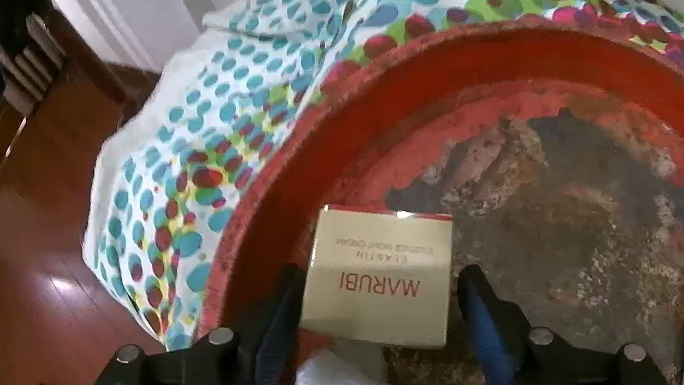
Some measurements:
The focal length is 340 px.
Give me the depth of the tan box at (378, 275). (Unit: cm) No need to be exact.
Close to 10 cm.
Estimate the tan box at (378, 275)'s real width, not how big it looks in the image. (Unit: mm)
About 44 mm across.
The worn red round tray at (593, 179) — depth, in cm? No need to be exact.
15 cm.
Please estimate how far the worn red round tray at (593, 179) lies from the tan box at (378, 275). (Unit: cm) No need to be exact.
They're about 13 cm apart.
